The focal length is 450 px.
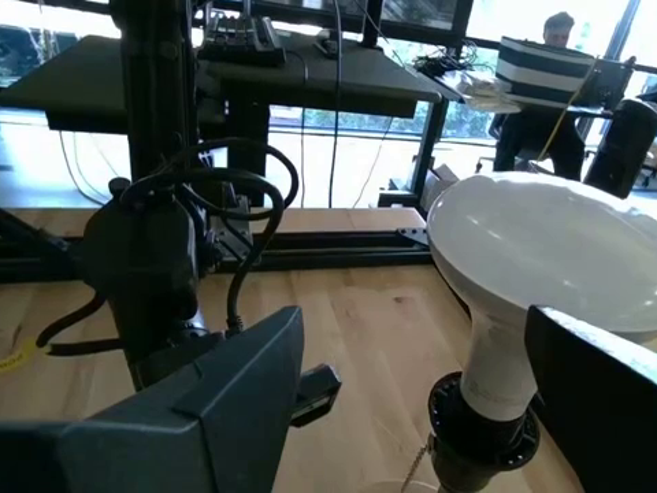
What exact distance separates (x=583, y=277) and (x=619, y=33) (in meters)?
4.189

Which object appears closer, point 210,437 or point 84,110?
point 210,437

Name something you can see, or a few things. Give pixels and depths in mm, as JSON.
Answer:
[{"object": "black socket", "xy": [482, 419], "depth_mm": 192}, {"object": "lightbulb", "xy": [560, 259], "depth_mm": 149}]

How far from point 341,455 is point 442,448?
0.762 feet

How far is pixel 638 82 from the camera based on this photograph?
333.7 cm

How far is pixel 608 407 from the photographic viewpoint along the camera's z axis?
6.9 centimetres

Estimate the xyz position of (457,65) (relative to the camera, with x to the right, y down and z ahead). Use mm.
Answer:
(666, -930, 2212)

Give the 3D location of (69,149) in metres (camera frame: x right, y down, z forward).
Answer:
(-1.459, -0.548, 2.677)

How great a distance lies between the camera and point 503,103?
1.940 m

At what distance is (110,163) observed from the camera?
2.548 metres

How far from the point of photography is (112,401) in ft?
1.439

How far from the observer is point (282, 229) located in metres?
0.722

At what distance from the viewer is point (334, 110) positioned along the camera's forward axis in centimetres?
86.4

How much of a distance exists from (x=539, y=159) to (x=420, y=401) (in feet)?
7.932

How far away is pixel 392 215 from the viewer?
2.655 feet

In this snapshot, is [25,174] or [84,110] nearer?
[84,110]

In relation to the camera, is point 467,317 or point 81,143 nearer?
point 467,317

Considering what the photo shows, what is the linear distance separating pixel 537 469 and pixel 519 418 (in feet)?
0.922
